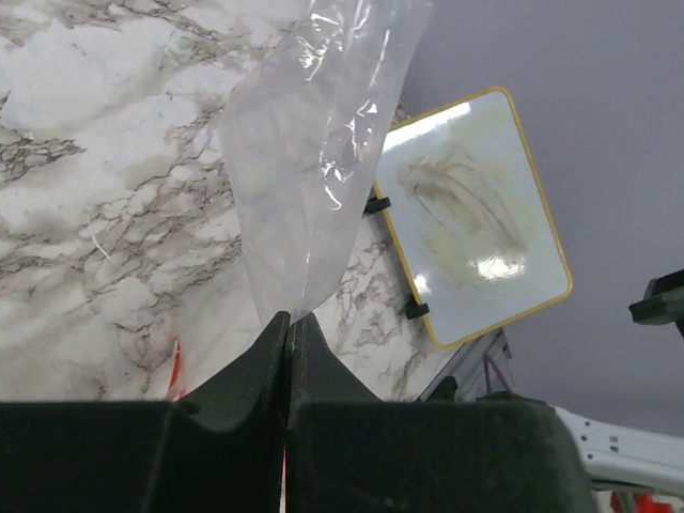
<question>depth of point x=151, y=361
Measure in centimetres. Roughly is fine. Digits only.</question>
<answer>34</answer>
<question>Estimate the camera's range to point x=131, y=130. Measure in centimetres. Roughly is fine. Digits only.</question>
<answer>37</answer>
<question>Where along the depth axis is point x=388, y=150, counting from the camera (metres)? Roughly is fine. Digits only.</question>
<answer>0.59</answer>
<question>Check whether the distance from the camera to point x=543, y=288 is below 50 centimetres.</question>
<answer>No.</answer>
